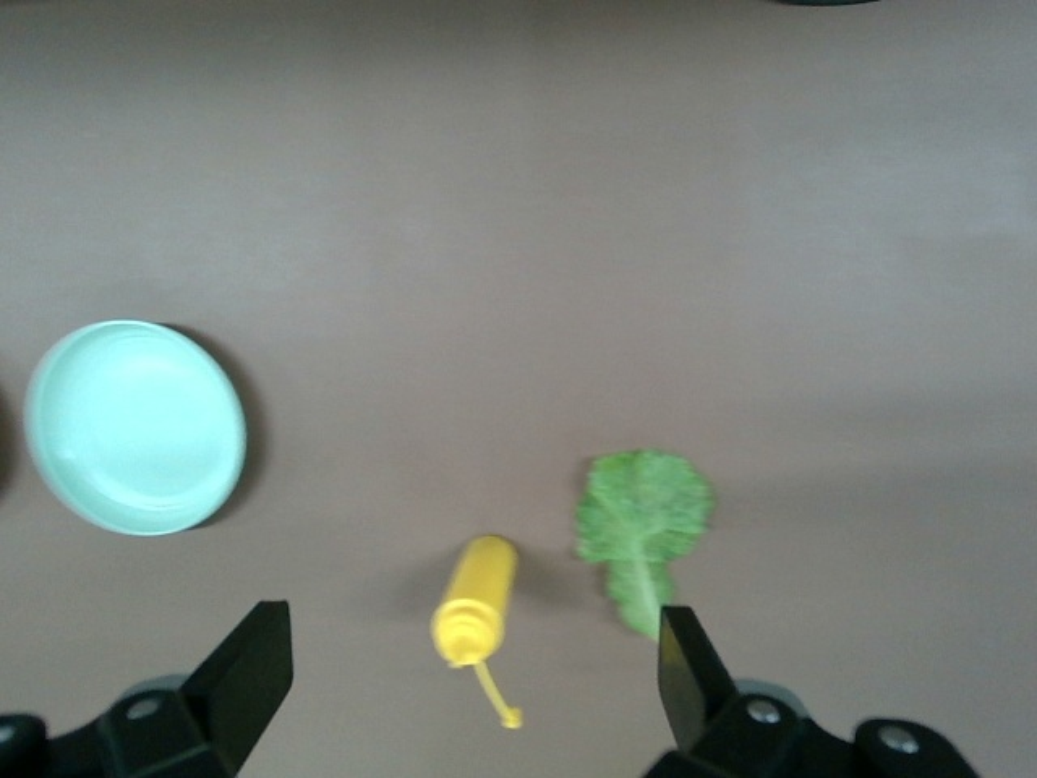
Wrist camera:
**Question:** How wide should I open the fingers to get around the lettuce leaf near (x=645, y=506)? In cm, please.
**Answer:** 10.2

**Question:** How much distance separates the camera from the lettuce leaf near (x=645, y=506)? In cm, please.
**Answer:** 54.3

